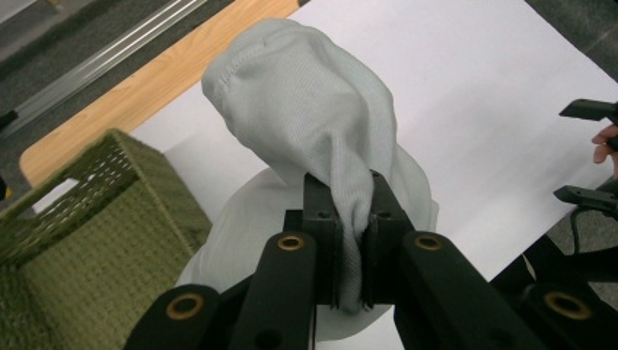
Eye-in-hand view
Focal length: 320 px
Point to the green basket, then give the depth in cm.

column 79, row 241, 44.7 cm

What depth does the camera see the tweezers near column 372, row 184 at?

I don't see any tweezers in this image.

From the camera's point of view, is pixel column 99, row 327 or the cloth near column 314, row 131 farther away?

Pixel column 99, row 327

